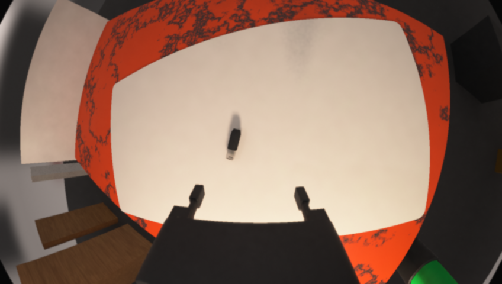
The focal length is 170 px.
The lateral shift required before the jaws line up with the plug at (233, 144) is 2.4 cm to the left.
You point straight at the surface at (223, 218) after moving 4.6 cm to the left and 11.3 cm down.
Looking at the surface at (151, 169) and the surface at (138, 112), the one closer to the robot's fingers is the surface at (151, 169).
The plug at (233, 144) lies ahead of the gripper tips, along the gripper axis, by 9.6 cm.
The fingertips would draw even with the surface at (223, 218) after a forward move of 7.4 cm.
